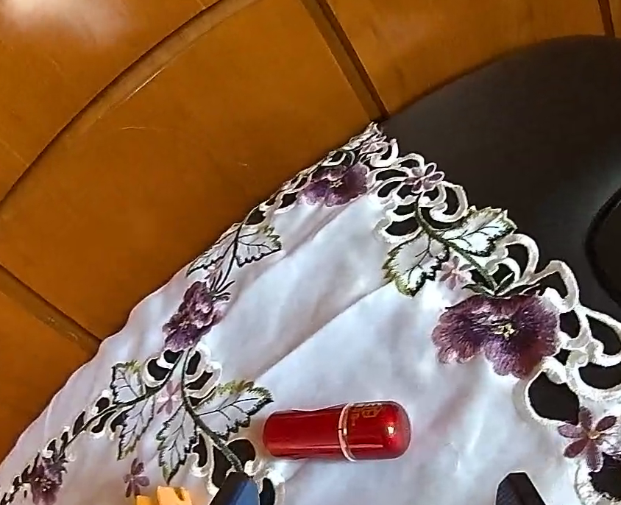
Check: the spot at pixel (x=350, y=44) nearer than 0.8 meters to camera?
yep
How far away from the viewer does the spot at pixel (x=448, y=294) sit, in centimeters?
23.1 centimeters
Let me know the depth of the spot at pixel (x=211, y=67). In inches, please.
14.8 inches
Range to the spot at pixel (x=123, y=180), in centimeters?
39.4 centimeters
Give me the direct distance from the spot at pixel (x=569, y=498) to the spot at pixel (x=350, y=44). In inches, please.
16.1 inches
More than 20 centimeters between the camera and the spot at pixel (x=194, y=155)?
yep
